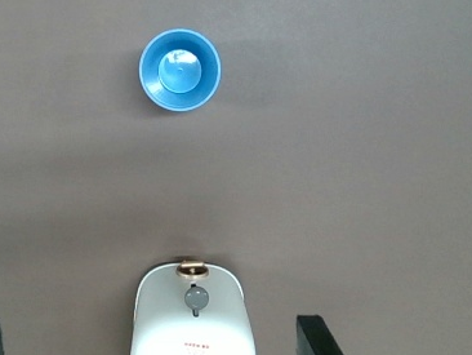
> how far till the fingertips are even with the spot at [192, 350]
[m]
0.311 metres
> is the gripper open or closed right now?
The gripper is open.
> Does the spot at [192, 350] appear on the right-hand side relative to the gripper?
yep
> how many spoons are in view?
None.
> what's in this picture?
A round blue cup seen from above and a white rounded object with a grey knob and a gold-coloured fitting, on a plain grey-brown surface, with dark gripper fingers at the edges.
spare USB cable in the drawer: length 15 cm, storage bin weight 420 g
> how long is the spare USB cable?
15 cm
